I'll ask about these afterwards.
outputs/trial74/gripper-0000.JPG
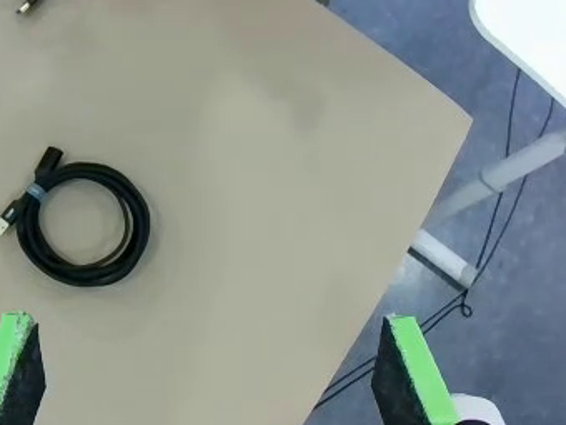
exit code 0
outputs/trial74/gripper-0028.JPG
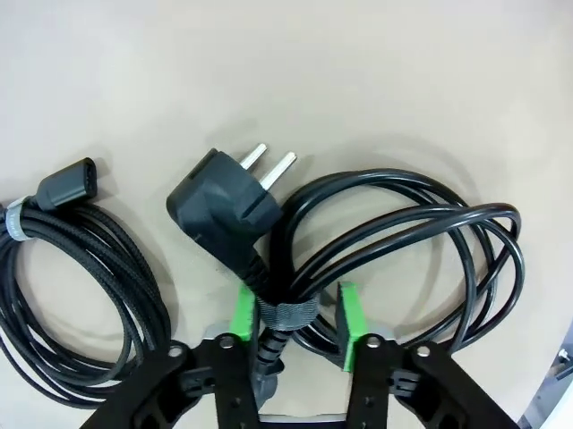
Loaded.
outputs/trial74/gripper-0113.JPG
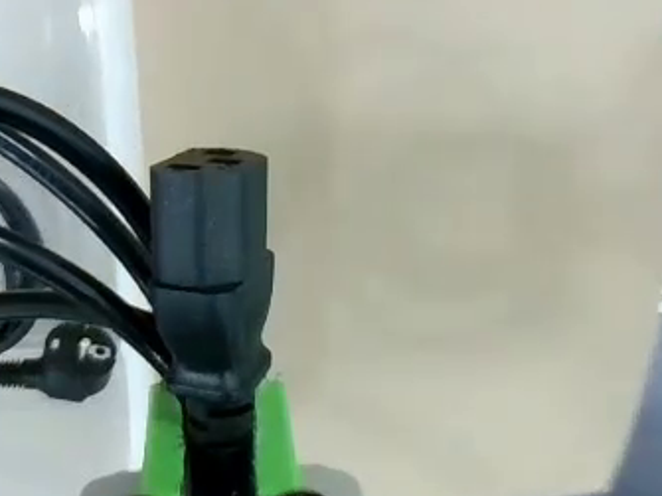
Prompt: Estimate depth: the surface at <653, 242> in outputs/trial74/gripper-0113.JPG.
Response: 42 centimetres or so.

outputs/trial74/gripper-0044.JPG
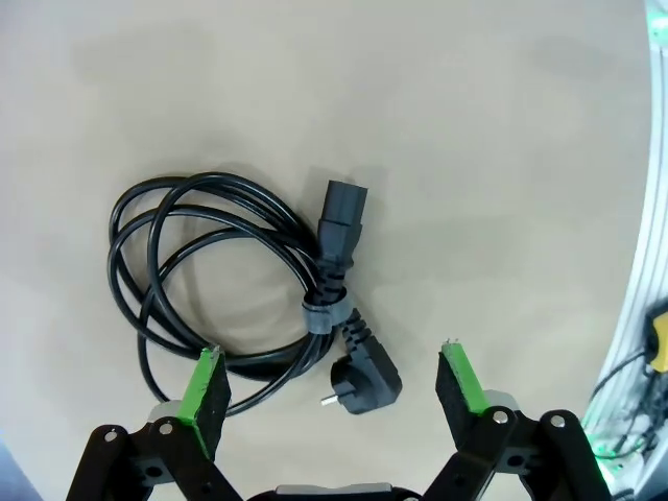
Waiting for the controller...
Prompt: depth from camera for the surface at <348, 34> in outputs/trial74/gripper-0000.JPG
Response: The surface at <348, 34> in outputs/trial74/gripper-0000.JPG sits about 68 centimetres away.

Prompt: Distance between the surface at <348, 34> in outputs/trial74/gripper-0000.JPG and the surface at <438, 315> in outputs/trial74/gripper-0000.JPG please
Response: I'd say 110 centimetres.

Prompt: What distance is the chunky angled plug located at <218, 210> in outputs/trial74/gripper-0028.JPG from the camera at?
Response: Somewhere near 11 centimetres.

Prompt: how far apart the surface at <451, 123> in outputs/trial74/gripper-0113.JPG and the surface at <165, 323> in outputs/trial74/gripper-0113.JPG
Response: About 29 centimetres.

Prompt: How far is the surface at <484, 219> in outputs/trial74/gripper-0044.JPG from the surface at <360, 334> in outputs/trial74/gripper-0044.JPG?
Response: Best guess: 10 centimetres.

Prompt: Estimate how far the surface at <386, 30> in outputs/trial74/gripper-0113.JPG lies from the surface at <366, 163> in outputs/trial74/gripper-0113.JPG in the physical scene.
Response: About 7 centimetres.

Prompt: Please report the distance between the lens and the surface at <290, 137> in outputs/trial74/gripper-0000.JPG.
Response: I'd estimate 62 centimetres.

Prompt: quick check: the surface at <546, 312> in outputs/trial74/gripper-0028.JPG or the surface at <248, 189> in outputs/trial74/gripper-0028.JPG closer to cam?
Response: the surface at <248, 189> in outputs/trial74/gripper-0028.JPG

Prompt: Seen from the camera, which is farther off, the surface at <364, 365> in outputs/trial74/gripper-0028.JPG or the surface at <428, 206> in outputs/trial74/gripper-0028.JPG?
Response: It would be the surface at <428, 206> in outputs/trial74/gripper-0028.JPG.

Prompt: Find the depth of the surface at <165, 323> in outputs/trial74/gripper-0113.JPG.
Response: About 12 centimetres from the camera.

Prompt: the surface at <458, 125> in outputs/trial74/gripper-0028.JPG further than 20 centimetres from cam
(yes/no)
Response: No.

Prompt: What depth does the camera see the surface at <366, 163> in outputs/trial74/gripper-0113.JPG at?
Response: Close to 38 centimetres.

